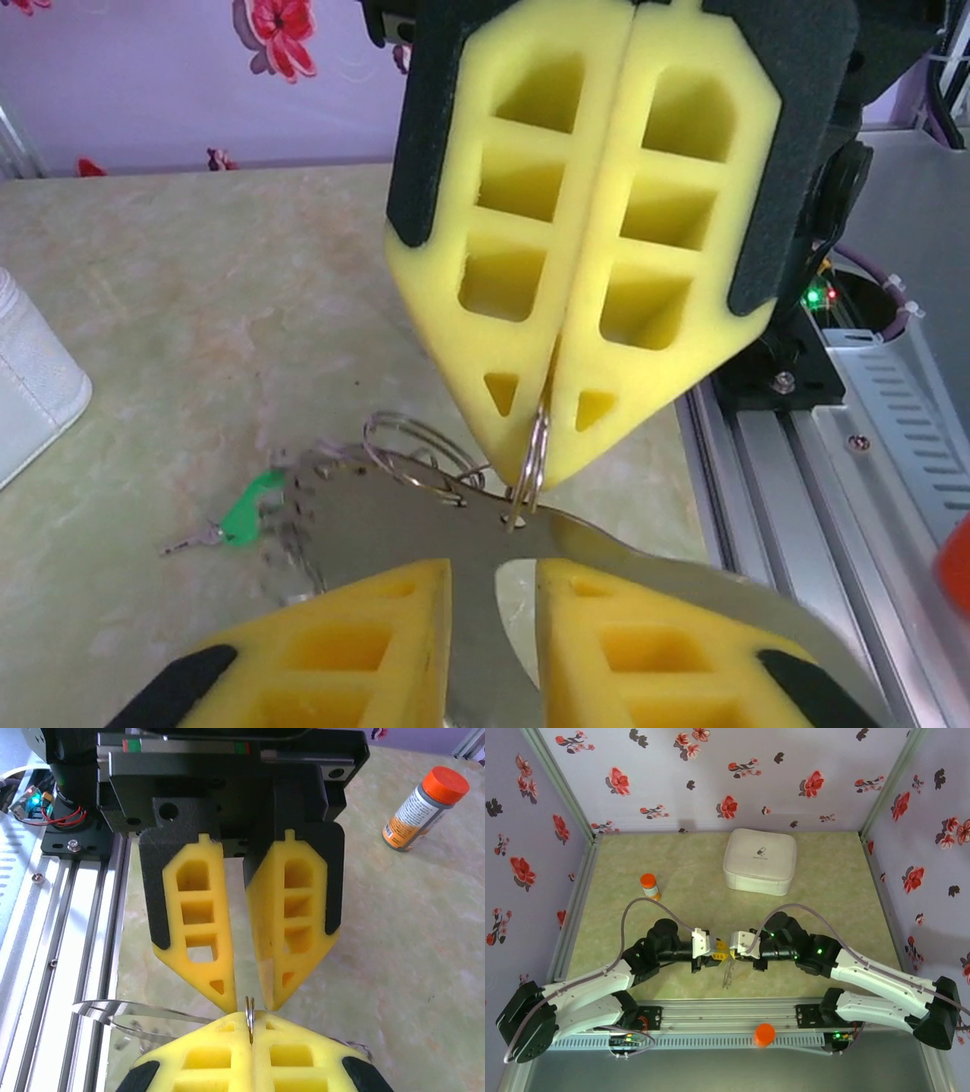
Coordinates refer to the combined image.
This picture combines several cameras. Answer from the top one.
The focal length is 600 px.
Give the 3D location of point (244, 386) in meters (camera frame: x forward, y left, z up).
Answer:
(0.393, 0.160, -0.015)

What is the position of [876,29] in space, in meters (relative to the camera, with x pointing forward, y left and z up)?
(0.095, -0.063, 0.054)

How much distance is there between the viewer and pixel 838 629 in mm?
252

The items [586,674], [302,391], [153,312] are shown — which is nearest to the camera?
[586,674]

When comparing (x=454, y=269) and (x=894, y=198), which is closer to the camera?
(x=454, y=269)

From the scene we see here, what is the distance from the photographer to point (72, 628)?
274 millimetres

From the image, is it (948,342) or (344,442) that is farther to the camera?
(948,342)

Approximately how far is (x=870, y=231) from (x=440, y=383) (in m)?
0.380

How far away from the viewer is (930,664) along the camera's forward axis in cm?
24.0

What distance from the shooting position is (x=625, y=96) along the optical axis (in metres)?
0.072

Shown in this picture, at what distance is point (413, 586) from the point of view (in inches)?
3.14

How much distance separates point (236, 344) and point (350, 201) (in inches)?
8.56

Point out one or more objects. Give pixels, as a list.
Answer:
- keyring (433, 476)

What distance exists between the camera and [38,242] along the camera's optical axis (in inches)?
22.43

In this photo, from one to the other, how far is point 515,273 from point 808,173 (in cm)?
3.8

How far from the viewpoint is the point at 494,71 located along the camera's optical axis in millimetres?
72

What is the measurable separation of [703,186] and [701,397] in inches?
11.97

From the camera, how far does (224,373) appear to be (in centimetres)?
40.3
